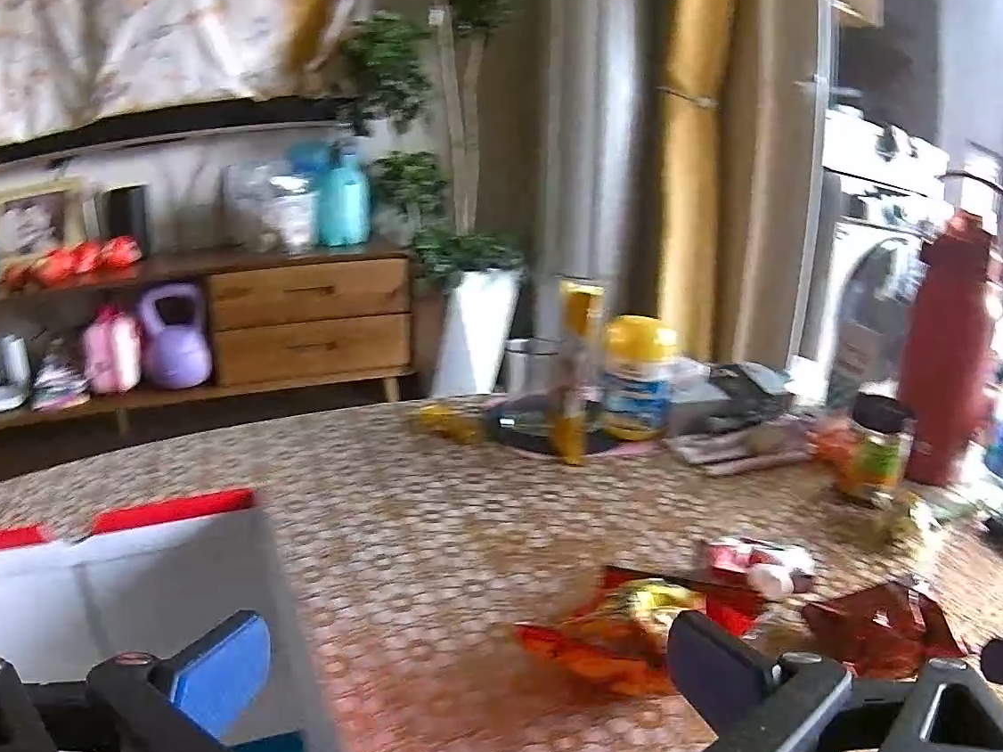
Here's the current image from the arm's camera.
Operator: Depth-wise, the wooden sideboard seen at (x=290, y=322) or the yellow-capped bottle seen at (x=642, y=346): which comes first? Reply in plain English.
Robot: Closer: the yellow-capped bottle
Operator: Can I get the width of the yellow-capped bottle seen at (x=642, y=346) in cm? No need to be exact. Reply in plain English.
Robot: Something like 6 cm.
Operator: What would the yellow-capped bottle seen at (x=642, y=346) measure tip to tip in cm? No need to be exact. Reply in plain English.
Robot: Estimated 11 cm.
